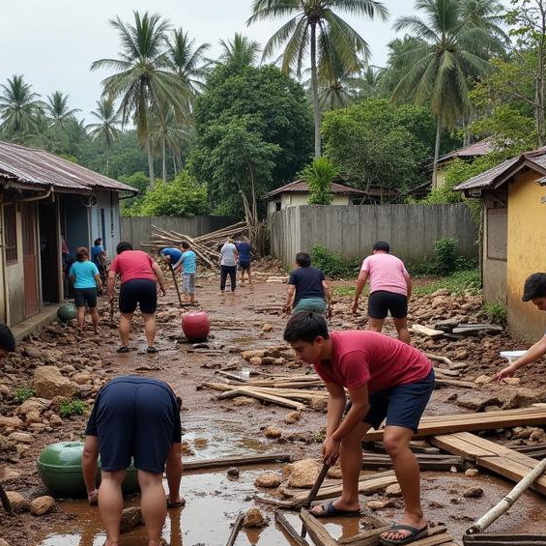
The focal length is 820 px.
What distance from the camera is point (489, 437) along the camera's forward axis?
8477 mm

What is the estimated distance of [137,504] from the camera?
6537mm

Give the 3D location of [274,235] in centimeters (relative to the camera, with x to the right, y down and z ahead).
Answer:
(6, -151, 3328)

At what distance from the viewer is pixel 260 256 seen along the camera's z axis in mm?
34891

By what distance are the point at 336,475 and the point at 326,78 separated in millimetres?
31008

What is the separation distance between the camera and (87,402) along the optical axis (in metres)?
10.2

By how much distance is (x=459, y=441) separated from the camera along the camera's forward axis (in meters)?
7.95

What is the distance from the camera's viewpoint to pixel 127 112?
135 ft

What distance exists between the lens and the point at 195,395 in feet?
36.0

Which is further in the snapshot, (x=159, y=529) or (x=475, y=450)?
(x=475, y=450)

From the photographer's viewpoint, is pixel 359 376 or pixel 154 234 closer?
pixel 359 376

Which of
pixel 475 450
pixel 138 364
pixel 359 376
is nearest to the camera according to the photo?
pixel 359 376

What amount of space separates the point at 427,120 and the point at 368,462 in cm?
3490

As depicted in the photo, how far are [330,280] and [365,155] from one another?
27.3ft

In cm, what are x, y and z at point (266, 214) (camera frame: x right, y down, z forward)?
(-33, -276, 3888)

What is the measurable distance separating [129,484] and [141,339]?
9.20 m

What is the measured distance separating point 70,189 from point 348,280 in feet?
36.6

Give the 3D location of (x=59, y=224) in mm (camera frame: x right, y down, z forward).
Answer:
(-5133, -1158, 19648)

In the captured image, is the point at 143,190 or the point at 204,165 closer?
the point at 204,165

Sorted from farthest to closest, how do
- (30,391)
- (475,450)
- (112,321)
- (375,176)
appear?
(375,176) → (112,321) → (30,391) → (475,450)

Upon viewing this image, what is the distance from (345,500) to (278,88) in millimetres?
32818

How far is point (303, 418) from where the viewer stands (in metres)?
9.62

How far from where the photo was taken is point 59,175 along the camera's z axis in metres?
19.4
